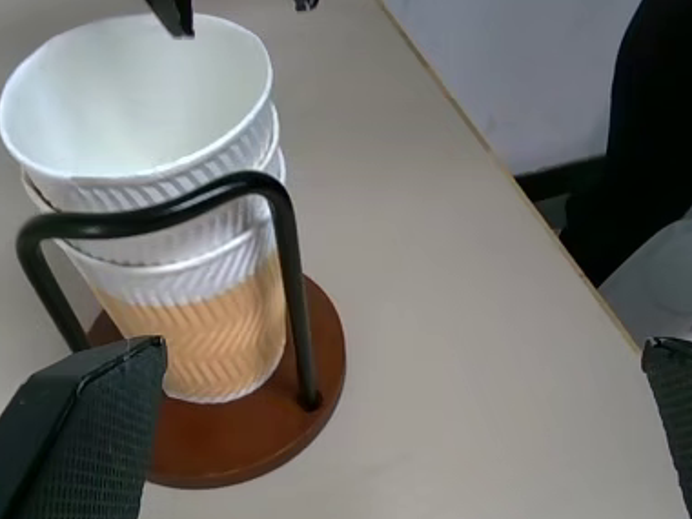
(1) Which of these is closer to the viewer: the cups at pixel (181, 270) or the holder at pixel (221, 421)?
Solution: the cups
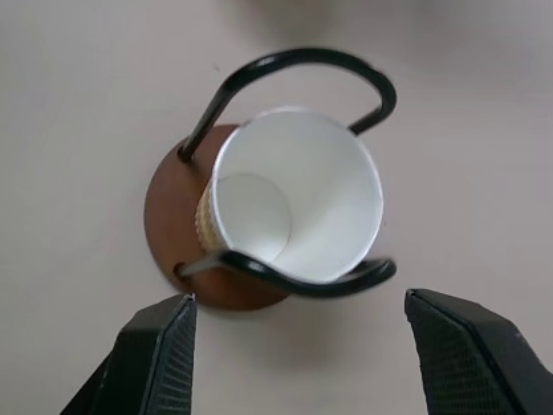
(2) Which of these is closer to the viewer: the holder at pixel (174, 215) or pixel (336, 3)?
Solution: the holder at pixel (174, 215)
